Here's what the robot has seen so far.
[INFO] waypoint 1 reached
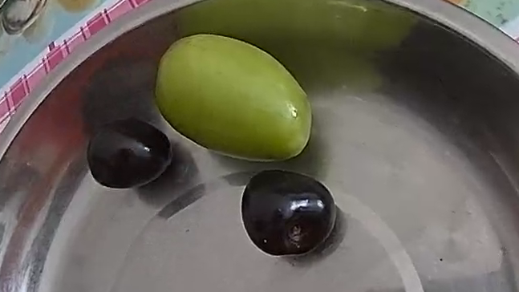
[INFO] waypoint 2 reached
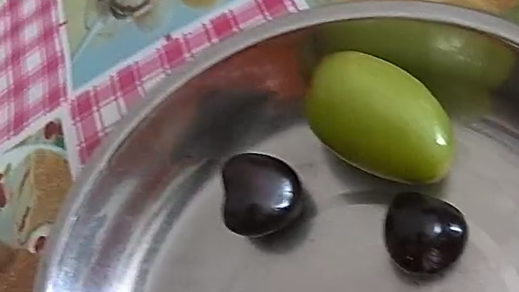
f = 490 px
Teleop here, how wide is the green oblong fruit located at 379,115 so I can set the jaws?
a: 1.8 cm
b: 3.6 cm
b
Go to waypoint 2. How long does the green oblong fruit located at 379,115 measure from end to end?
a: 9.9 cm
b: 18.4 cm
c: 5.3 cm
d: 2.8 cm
c
